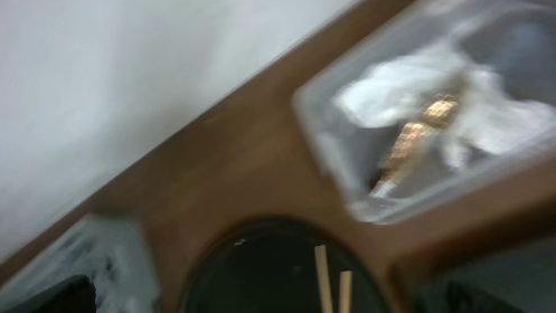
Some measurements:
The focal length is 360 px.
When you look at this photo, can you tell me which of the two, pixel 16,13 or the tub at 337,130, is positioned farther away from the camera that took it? tub at 337,130
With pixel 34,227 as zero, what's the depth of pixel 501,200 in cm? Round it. -41
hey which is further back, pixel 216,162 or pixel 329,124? pixel 216,162
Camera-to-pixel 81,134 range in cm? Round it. 60
